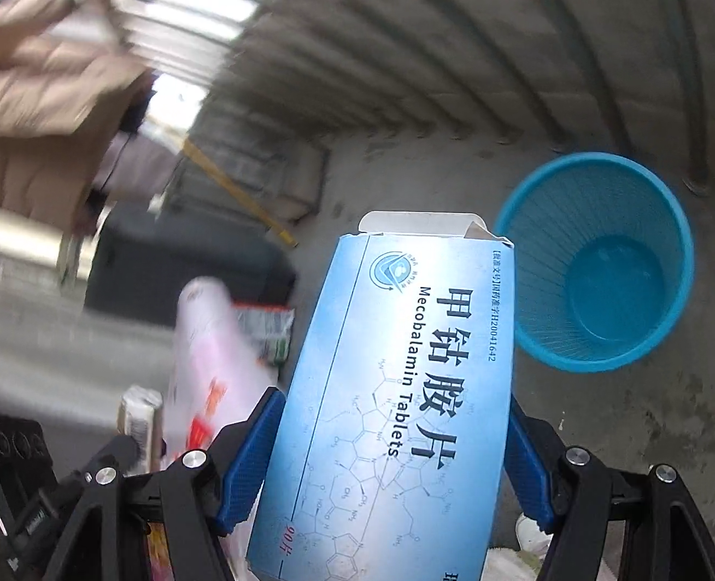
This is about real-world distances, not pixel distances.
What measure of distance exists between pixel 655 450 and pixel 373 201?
1.003 m

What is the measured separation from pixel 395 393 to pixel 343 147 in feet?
4.581

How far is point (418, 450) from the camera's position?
0.079 metres

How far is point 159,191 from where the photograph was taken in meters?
1.346

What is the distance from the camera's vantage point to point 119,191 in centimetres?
120.1

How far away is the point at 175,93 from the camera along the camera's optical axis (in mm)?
1446

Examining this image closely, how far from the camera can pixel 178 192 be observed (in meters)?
1.543

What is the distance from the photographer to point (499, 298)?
3.90 inches

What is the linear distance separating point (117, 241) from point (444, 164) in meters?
1.136

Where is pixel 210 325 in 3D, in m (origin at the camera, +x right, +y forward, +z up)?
(-0.266, 0.562, -0.060)

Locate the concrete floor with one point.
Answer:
(688, 438)

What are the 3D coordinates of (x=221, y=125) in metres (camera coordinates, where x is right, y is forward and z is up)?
(-0.764, 1.599, 0.910)

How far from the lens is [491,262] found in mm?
108

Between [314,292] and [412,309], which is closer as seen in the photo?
[412,309]

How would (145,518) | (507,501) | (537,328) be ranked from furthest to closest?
(507,501)
(537,328)
(145,518)

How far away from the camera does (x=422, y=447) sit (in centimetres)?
7.9

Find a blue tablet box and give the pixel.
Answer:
[393, 410]

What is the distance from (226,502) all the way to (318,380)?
1.86 inches

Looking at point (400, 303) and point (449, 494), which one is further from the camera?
point (400, 303)
